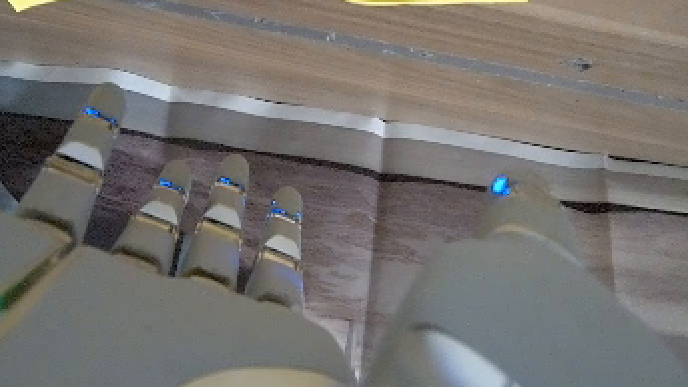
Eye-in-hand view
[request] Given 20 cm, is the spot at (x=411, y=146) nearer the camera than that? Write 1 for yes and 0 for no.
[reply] 0
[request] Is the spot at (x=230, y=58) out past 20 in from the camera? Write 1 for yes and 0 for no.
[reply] 0
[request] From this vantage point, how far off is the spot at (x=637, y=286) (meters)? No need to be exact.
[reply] 0.50 m.
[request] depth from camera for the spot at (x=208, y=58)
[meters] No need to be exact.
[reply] 0.35 m.
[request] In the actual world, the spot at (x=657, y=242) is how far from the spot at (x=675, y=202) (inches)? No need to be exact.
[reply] 2 in.
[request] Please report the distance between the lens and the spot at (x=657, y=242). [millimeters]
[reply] 510 mm.
